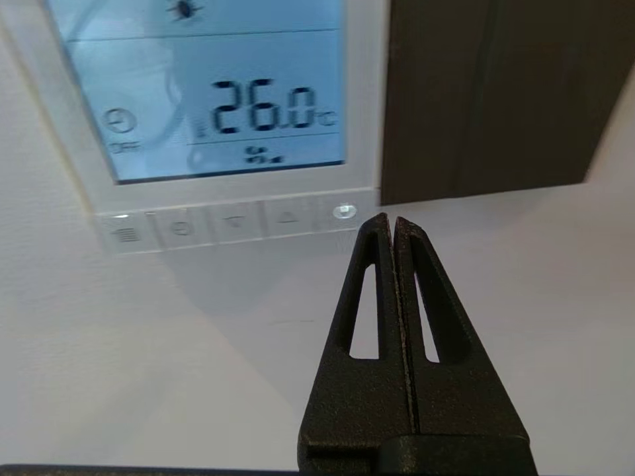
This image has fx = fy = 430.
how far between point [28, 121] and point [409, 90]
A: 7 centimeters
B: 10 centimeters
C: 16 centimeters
B
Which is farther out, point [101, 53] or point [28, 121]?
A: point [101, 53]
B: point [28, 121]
B
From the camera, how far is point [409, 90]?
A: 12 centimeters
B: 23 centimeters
A
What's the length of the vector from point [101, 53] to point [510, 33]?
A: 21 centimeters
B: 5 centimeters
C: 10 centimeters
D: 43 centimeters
C
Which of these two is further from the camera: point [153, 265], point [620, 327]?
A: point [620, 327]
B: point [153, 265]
A
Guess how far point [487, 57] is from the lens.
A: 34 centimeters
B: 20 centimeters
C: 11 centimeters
C
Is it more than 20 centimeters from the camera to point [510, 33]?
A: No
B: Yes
A
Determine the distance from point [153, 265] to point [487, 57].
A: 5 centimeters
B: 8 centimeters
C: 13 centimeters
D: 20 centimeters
C
